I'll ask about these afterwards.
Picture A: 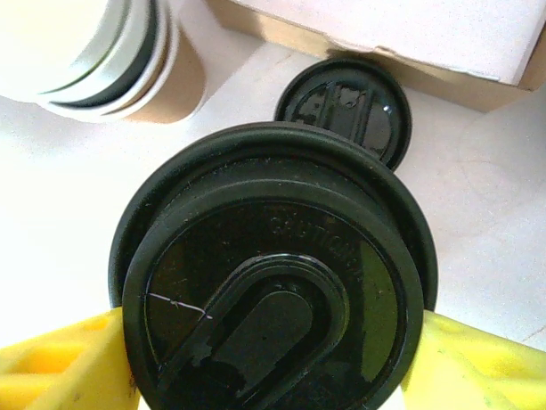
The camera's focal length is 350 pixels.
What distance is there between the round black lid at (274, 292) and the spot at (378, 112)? 16.5 centimetres
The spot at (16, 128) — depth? 29.9 centimetres
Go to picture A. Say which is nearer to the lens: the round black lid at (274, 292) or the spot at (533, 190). The round black lid at (274, 292)
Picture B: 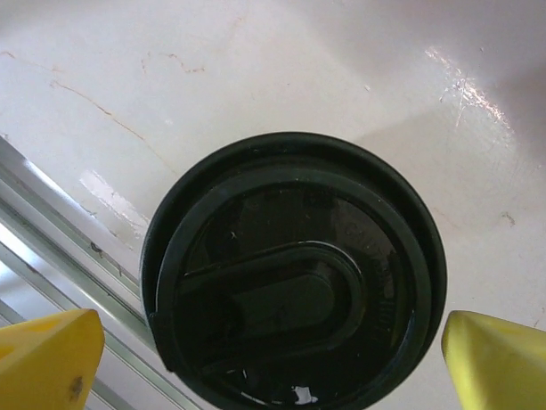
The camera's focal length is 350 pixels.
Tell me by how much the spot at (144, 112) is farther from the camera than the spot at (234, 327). 9.6 centimetres
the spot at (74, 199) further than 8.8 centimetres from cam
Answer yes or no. Yes
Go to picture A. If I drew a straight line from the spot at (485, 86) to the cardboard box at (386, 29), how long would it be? 7.0 centimetres
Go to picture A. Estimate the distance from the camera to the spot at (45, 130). 29.5 centimetres
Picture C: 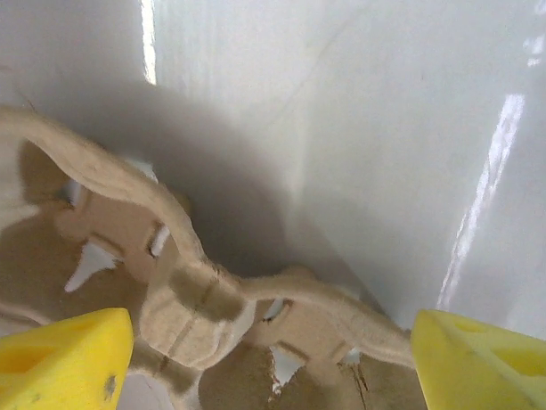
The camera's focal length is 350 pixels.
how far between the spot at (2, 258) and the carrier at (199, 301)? 9.6 centimetres
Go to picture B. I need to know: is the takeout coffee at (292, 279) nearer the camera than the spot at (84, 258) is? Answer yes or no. Yes
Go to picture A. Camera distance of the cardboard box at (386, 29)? 22.3 centimetres
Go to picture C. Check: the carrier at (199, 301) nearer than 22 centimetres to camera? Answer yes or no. Yes
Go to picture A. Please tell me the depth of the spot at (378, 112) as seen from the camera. 21.2 centimetres
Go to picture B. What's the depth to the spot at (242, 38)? 20.0 centimetres
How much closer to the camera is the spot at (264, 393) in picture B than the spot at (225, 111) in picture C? 2.8 centimetres
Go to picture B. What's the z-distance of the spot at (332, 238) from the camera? 10.6 centimetres
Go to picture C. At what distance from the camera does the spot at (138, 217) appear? 16.5 centimetres
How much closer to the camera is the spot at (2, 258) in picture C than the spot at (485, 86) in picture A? 5.0 centimetres
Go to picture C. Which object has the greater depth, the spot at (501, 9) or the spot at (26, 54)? The spot at (26, 54)
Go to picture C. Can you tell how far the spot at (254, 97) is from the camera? 13.3 centimetres
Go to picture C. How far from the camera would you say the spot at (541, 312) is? 14.8 centimetres
